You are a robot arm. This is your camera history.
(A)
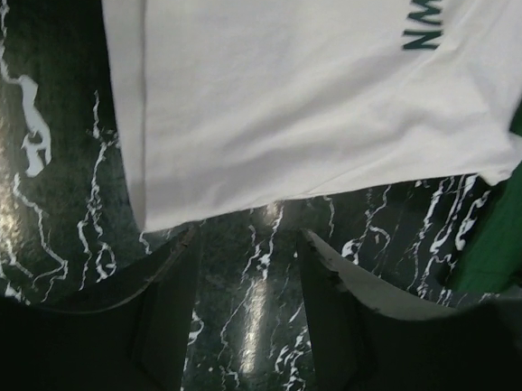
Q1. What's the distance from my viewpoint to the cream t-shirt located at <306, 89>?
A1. 0.234 m

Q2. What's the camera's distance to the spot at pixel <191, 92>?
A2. 0.204 m

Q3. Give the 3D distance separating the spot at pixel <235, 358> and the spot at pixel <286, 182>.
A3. 0.184 m

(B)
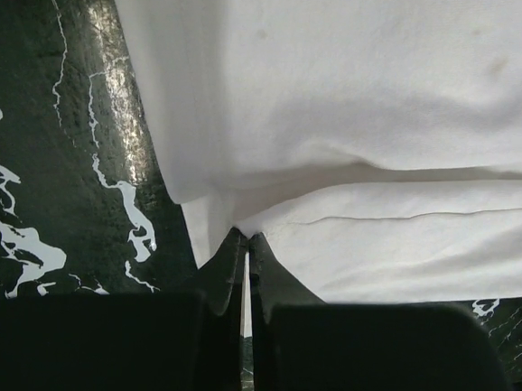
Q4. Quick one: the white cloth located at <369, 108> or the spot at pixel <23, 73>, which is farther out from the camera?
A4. the white cloth located at <369, 108>

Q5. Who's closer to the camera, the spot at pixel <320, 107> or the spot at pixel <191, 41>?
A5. the spot at pixel <191, 41>

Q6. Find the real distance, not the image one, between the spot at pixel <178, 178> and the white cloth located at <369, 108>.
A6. 0.088 m

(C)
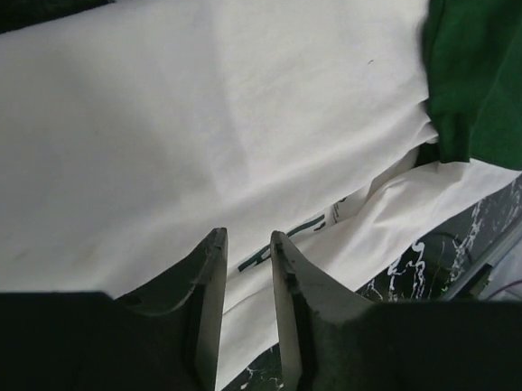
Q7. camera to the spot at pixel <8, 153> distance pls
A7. 0.114 m

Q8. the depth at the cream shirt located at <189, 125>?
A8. 0.151 m

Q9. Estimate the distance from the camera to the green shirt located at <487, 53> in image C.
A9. 0.223 m

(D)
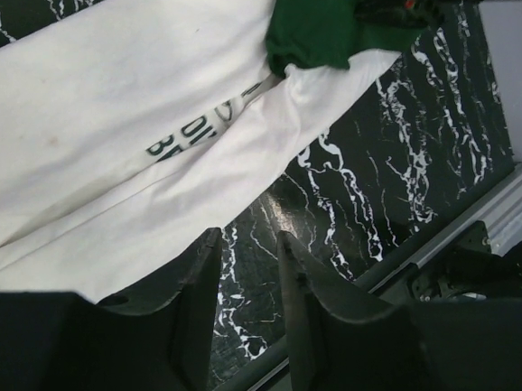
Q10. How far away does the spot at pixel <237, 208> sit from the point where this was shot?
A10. 0.377 m

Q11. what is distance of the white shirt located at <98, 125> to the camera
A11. 0.309 m

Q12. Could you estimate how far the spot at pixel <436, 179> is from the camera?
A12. 0.548 m

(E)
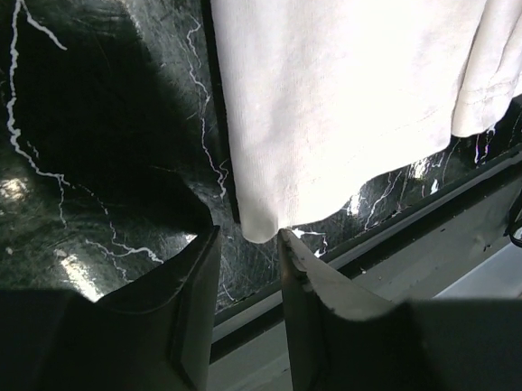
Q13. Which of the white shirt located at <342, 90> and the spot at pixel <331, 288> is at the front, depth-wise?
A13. the spot at pixel <331, 288>

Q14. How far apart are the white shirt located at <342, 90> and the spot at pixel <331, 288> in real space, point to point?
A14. 0.083 m

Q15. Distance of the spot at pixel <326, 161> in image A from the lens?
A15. 0.261 m

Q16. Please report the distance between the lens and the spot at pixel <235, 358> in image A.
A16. 0.329 m

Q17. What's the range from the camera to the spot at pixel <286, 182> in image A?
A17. 0.252 m

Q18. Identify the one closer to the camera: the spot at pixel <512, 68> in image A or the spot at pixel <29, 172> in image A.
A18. the spot at pixel <29, 172> in image A

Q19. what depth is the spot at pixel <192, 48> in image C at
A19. 0.138 m

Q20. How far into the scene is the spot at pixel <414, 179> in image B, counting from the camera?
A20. 0.171 m

